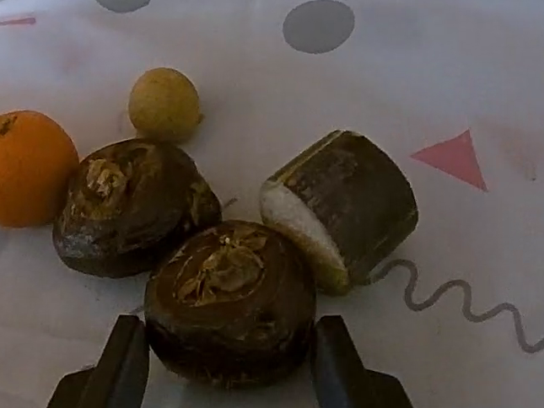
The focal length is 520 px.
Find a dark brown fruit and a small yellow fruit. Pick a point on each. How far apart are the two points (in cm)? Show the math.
Dark brown fruit: pixel (135, 206), depth ~ 13.5 cm
Small yellow fruit: pixel (164, 104), depth ~ 17.0 cm
Gap in the image plane ~ 3.2 cm
Depth gap = 17.0 - 13.5 = 3.5 cm
Distance = sqrt(gap in the image plane**2 + depth gap**2) = sqrt(3.2**2 + 3.5**2) = 4.7 cm
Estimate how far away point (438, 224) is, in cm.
13.9
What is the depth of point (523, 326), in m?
0.11
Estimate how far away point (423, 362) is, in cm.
11.6
